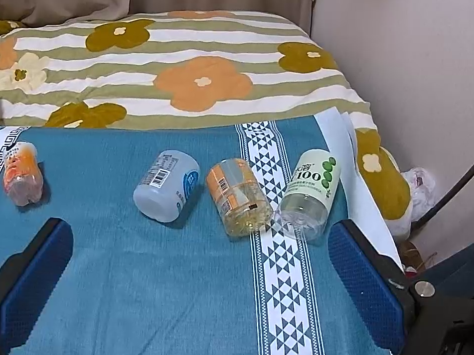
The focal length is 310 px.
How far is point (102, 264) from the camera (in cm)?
32.9
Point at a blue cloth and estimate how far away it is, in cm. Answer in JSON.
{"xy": [156, 314], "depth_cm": 28.7}
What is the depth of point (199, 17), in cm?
125.5
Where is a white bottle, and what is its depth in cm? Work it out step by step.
Position in the image: (170, 179)
Edges: (148, 216), (185, 153)
Apparent size = √((185 − 148)² + (216 − 153)²) = 73 px
True size ≈ 9.1 cm
Depth = focal length × true size ÷ apparent size = 310 × 9.1 ÷ 73 = 38.6 cm
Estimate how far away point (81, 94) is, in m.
0.894
